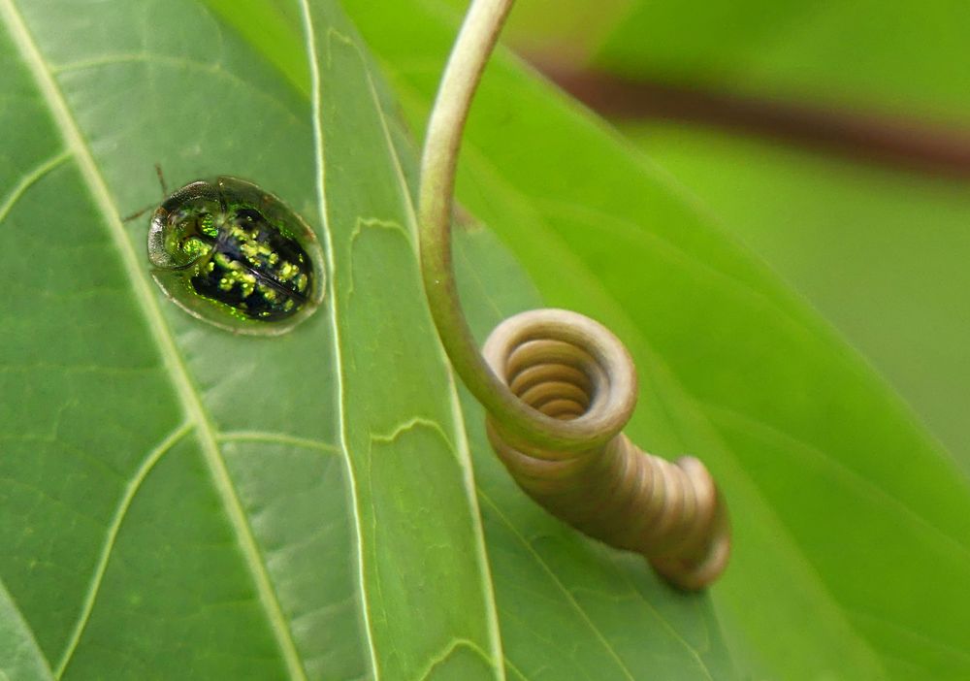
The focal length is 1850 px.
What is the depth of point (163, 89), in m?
0.059
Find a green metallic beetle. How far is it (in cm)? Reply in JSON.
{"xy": [236, 256], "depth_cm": 6.2}
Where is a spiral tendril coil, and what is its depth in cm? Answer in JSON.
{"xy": [610, 469], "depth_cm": 5.5}
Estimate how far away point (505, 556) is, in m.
0.056
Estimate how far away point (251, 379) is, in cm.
5.9
